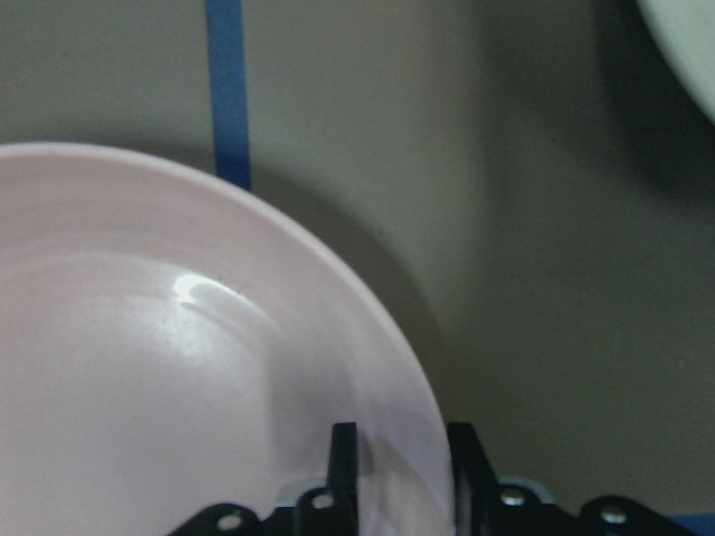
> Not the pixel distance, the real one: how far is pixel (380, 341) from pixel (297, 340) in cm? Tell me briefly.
That's roughly 2.8 cm.
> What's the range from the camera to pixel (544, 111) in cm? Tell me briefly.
The depth is 15.2 cm.
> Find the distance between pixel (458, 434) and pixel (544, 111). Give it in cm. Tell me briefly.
Roughly 9.8 cm in a straight line.
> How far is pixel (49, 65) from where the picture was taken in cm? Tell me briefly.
Its depth is about 15.0 cm.
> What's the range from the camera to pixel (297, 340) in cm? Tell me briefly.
It's roughly 16.0 cm from the lens.
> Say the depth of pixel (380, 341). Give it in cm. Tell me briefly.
Around 14.7 cm.
